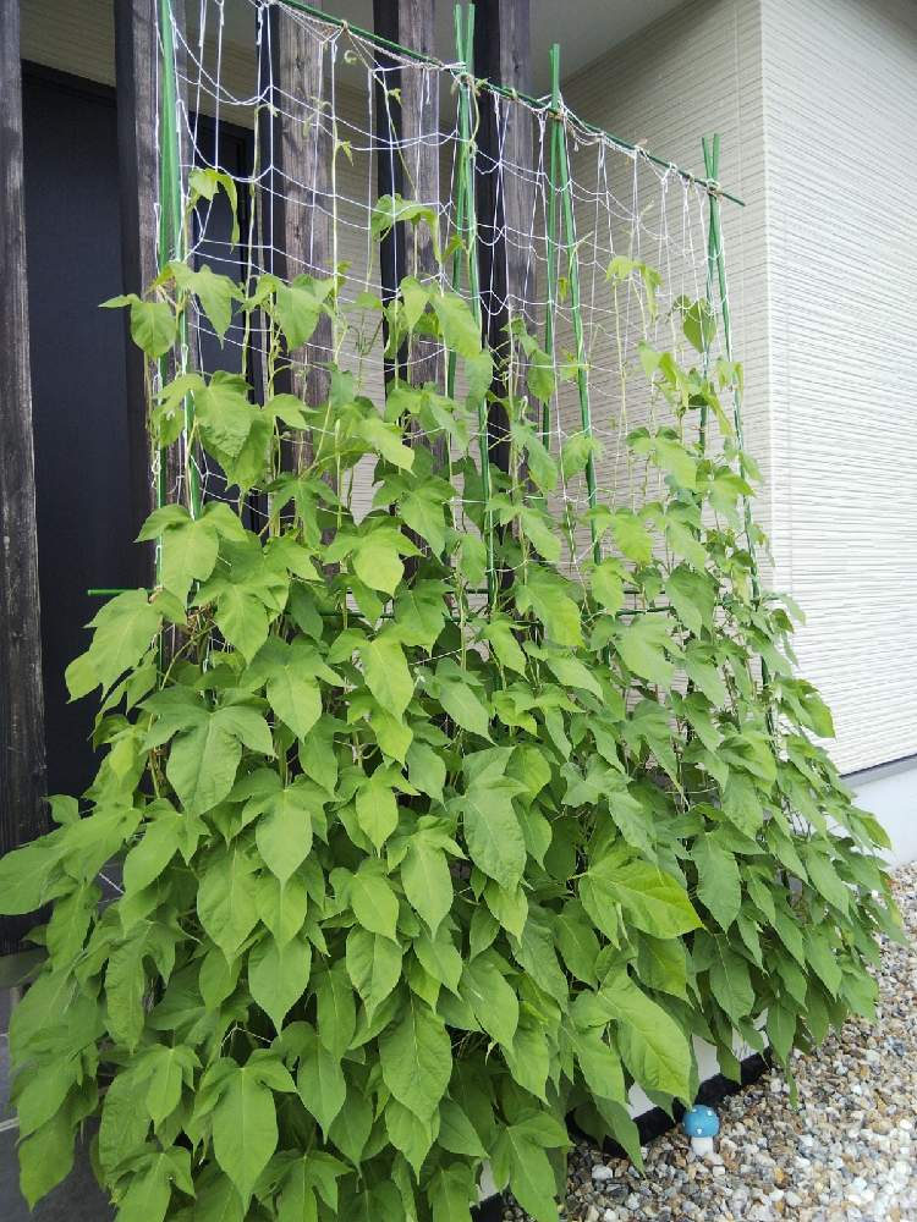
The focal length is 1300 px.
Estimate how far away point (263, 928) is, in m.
1.750
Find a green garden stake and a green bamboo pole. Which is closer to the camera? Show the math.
Green garden stake: pixel (572, 289), depth ~ 231.4 cm
Green bamboo pole: pixel (725, 319), depth ~ 267.5 cm
Comparison: 231.4 < 267.5
Closer: green garden stake
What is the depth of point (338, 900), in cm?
177.0
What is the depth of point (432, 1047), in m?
1.775
